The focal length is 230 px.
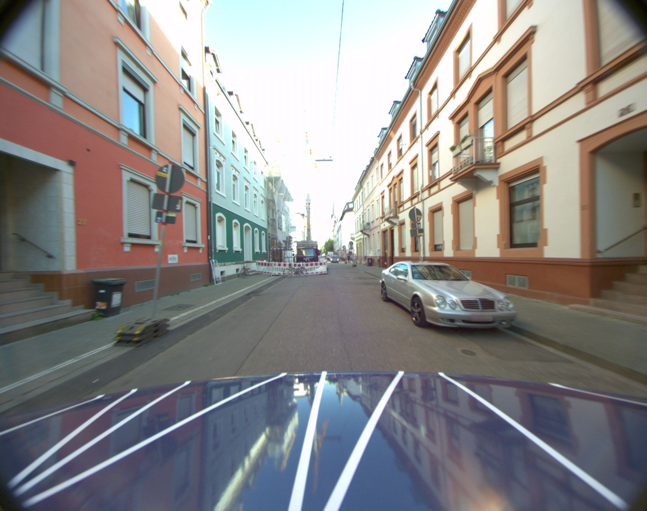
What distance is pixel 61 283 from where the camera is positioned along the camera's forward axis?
4.95m

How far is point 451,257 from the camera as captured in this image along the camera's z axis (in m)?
10.9

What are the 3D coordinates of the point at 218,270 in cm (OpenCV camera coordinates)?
(-564, 66, 1208)

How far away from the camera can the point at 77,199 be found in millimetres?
5384

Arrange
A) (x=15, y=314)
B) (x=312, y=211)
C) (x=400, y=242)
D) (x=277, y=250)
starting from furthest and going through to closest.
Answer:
(x=312, y=211) > (x=277, y=250) > (x=400, y=242) > (x=15, y=314)

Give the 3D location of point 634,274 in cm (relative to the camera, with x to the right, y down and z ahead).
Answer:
(701, 37, 514)

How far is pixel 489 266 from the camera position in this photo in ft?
27.2

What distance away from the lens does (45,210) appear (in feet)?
16.2

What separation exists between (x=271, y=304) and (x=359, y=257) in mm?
31838

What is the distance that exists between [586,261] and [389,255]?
628 inches

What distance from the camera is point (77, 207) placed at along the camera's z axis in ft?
17.7

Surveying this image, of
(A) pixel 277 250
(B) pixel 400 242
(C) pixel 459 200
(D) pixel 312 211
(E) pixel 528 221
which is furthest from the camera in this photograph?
(D) pixel 312 211

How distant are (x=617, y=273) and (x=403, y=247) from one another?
13.0m

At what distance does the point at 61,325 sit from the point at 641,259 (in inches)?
501

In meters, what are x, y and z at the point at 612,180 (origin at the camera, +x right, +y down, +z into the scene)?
(6.58, -1.77, 5.19)

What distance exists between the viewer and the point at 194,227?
1050cm

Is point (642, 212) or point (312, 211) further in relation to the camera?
point (312, 211)

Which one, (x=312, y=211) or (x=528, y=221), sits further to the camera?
(x=312, y=211)

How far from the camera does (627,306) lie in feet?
15.5

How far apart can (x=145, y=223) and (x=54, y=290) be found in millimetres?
3281

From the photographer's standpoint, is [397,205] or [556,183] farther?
[397,205]

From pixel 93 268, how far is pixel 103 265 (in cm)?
29

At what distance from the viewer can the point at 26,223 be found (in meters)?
4.95
